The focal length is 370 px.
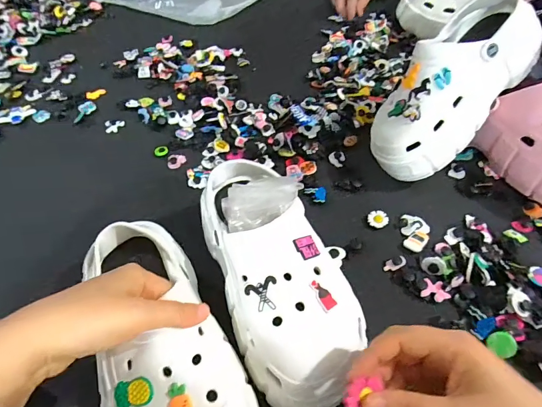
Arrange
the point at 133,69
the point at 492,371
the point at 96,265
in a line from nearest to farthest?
the point at 492,371 → the point at 96,265 → the point at 133,69

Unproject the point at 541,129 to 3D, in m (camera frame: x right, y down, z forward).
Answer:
(0.312, -0.086, 0.430)

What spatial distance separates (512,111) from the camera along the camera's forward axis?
17.93 inches

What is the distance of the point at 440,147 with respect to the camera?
17.71 inches

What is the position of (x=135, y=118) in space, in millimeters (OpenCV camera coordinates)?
(-219, -137, 602)

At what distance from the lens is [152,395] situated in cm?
26.8

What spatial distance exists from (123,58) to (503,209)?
70.2cm

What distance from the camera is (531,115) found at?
44.0 cm

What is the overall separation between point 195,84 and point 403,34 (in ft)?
1.406

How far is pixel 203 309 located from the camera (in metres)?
0.279

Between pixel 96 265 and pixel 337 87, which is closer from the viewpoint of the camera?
pixel 96 265

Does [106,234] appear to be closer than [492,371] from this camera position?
No

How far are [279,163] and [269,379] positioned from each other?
0.305 m

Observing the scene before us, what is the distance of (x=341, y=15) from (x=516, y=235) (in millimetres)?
578

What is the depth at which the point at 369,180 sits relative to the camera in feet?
1.645

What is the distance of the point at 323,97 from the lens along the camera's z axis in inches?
24.36

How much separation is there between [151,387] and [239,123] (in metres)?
0.407

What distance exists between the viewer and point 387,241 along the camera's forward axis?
43.8 centimetres

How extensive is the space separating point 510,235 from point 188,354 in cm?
37.8

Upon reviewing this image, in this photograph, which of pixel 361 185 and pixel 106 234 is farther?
pixel 361 185

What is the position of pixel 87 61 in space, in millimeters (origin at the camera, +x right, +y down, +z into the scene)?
(-361, -279, 734)

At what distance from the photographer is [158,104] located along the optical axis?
0.619 m

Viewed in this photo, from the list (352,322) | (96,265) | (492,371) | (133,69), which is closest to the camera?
(492,371)
